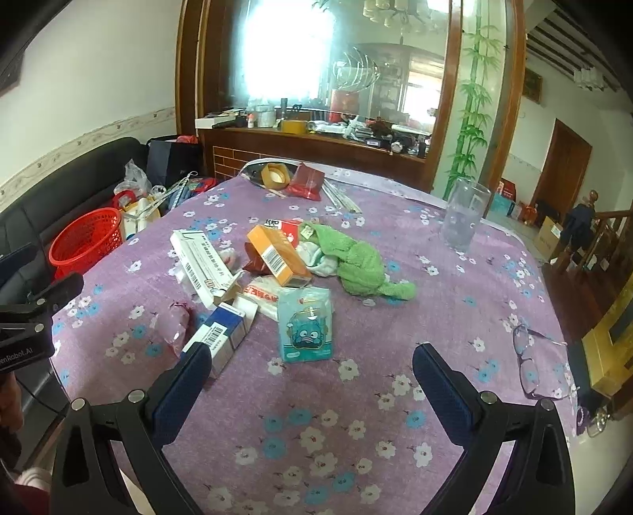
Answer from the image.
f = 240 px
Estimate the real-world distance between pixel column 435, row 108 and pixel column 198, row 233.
That's roughly 39.3 inches.
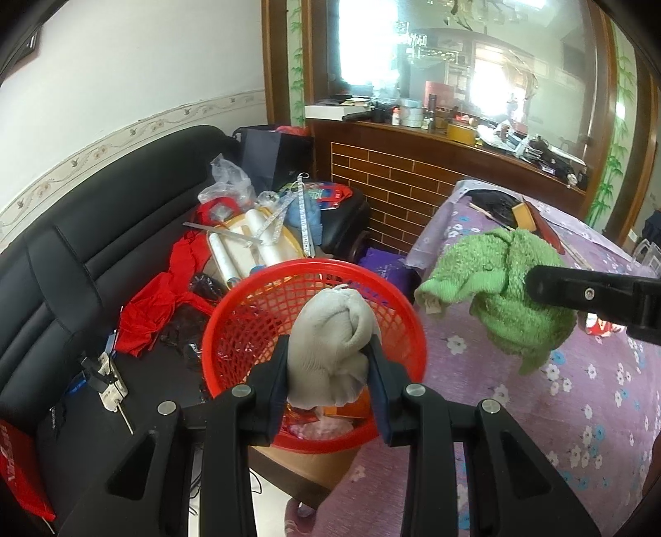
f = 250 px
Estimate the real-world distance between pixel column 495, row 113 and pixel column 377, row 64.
That's roughly 22.4 inches.
